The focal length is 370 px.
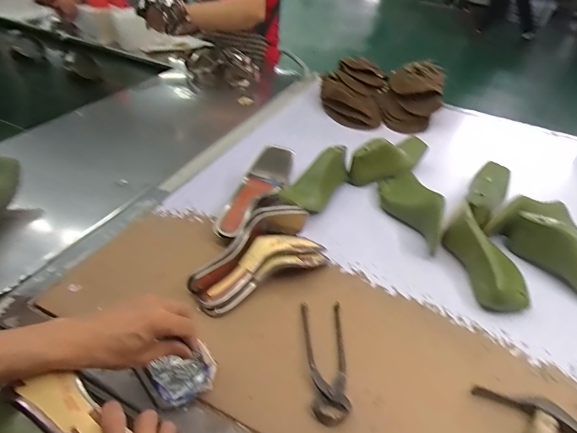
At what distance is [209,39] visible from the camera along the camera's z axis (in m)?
1.287

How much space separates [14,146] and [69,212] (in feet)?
0.669

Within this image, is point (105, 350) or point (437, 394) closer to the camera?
point (105, 350)

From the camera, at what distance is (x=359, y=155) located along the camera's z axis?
77.5 cm

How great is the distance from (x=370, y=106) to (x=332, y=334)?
2.296 ft

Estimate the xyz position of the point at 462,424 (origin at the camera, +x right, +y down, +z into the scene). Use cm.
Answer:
(21.2, 25.3, 44.8)

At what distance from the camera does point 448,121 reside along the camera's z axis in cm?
105.6

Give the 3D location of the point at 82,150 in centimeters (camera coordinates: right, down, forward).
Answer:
(-54.6, -17.4, 97.5)

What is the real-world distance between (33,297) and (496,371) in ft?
2.147

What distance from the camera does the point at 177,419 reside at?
1.376 ft

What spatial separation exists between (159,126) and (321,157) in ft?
2.226

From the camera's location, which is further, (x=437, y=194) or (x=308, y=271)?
(x=437, y=194)

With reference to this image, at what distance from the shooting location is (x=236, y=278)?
0.557 m

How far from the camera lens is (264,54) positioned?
143.1 centimetres

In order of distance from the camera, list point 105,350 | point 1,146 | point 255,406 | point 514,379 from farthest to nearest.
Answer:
point 1,146 → point 514,379 → point 255,406 → point 105,350

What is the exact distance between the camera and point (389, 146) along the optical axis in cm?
79.8

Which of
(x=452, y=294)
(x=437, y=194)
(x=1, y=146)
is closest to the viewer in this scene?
(x=452, y=294)

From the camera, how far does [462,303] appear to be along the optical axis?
1.926ft

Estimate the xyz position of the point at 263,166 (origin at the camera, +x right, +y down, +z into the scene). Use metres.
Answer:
(-0.047, -0.097, 0.707)

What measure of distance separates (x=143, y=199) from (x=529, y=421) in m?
0.690

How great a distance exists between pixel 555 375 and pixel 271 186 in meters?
0.527

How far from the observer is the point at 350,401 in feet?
1.487

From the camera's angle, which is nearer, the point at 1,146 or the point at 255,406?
the point at 255,406
